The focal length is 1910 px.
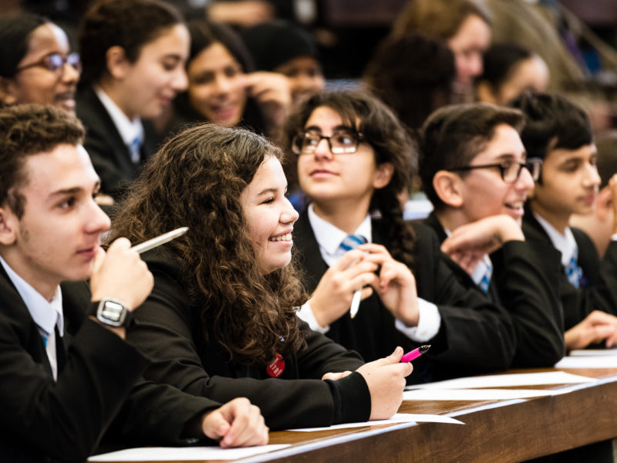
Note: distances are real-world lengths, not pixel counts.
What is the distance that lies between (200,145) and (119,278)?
91 cm

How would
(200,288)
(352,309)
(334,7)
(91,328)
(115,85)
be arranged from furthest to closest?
1. (334,7)
2. (115,85)
3. (352,309)
4. (200,288)
5. (91,328)

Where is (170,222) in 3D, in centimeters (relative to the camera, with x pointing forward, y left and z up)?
(414, 30, 2)

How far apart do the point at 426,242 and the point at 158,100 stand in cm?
232

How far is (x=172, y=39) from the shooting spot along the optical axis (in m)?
7.76

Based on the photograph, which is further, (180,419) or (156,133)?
(156,133)

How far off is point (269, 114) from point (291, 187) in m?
2.34

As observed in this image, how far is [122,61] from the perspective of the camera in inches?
299

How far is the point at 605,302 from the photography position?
21.0ft

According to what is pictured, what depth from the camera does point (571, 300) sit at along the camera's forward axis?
6.38 m

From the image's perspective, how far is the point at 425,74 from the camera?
852 centimetres

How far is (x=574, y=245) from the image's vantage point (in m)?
6.73

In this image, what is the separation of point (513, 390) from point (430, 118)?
6.50 ft

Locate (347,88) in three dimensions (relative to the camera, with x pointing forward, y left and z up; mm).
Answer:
(6305, -129, 473)

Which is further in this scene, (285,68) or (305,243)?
(285,68)

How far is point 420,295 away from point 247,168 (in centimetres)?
146

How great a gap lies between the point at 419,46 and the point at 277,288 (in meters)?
4.52

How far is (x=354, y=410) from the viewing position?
380 centimetres

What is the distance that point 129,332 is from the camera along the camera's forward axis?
3.78m

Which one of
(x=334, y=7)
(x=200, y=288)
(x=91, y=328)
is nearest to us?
(x=91, y=328)

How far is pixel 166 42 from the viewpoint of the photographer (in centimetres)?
773

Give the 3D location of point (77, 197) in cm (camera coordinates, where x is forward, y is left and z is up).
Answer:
(348, 42, 6)

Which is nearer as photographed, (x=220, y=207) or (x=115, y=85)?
(x=220, y=207)
